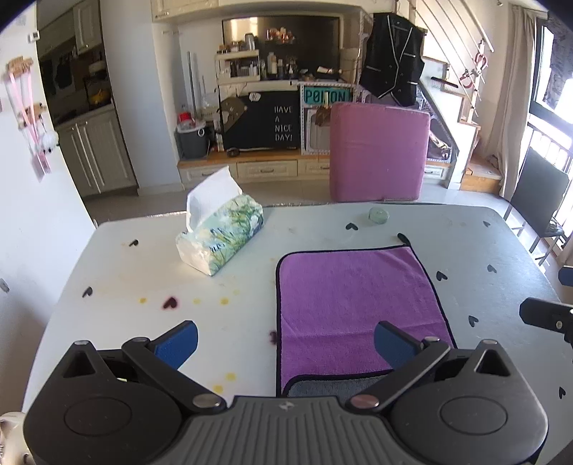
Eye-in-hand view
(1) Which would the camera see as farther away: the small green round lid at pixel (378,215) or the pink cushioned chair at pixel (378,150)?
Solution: pink cushioned chair
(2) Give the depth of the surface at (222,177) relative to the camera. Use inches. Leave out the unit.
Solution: 20.0
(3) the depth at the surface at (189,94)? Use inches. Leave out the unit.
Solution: 75.5
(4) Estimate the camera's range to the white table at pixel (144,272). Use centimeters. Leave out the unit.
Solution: 49.8
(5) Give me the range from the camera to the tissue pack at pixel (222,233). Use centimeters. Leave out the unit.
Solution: 47.5
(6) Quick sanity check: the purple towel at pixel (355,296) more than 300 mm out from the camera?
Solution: Yes
